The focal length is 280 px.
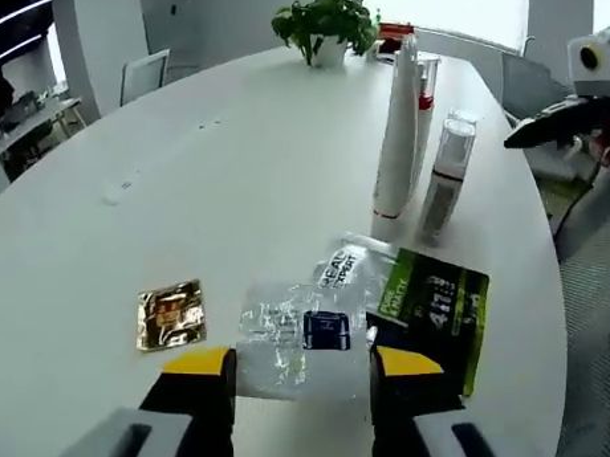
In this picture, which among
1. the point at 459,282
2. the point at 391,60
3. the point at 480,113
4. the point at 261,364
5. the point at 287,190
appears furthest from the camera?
the point at 391,60

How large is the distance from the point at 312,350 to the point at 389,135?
0.159 metres

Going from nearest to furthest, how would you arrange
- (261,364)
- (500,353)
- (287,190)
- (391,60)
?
(261,364)
(500,353)
(287,190)
(391,60)

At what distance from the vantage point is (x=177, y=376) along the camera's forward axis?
0.080 metres

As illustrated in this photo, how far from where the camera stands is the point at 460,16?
150.8 centimetres

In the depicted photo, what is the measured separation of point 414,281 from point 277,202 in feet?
0.577

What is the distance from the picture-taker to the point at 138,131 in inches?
21.51

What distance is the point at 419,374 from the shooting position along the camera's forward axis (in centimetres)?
8.3

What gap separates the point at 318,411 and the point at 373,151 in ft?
1.164

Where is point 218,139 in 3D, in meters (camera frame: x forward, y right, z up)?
(0.461, -0.153, 0.157)

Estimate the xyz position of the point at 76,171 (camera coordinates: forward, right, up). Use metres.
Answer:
(0.445, -0.491, 0.121)

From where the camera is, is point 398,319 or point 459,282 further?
point 459,282

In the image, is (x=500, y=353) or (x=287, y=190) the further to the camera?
(x=287, y=190)

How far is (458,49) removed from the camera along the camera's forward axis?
170.2 centimetres

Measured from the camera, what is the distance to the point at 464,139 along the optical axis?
185mm

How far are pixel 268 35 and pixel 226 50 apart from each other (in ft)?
1.797

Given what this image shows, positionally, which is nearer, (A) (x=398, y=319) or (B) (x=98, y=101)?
(A) (x=398, y=319)

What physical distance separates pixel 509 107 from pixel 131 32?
3.247 meters

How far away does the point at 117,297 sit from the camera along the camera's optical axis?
23.0cm

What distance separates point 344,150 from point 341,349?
34.0 centimetres

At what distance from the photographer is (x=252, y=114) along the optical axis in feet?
1.776

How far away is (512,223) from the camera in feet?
0.920

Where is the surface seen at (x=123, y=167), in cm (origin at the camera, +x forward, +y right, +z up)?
(42.5, -32.9, 11.0)
